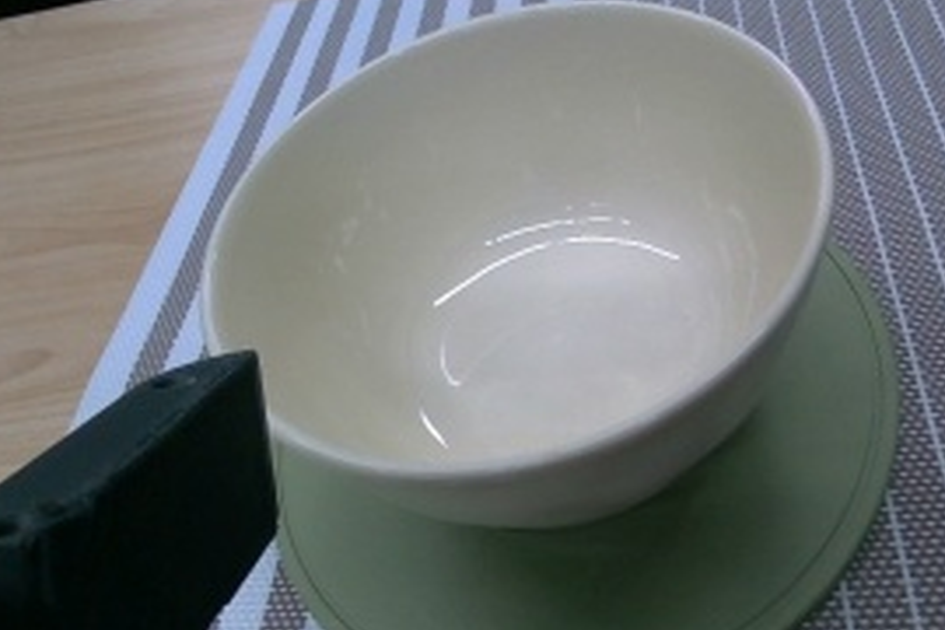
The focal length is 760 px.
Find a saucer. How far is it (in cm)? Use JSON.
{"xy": [715, 575], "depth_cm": 15.8}
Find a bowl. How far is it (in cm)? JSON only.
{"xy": [540, 239], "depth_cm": 20.6}
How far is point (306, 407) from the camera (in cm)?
15.3
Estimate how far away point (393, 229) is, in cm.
19.3
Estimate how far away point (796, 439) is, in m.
0.172
